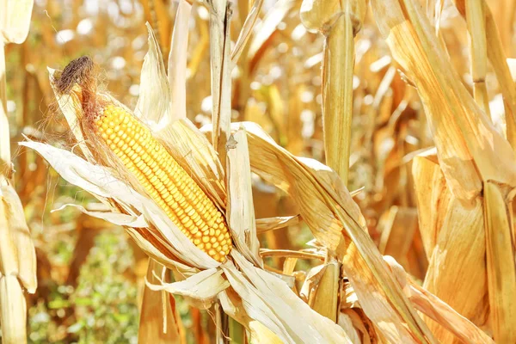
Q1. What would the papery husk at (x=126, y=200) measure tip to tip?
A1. Somewhere around 207 mm.

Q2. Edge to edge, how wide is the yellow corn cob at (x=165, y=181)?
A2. Around 37 mm, I'd say.

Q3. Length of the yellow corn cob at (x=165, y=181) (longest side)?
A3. My estimate is 169 mm.

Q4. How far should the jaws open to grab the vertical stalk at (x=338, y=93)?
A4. That'd be about 28 mm.

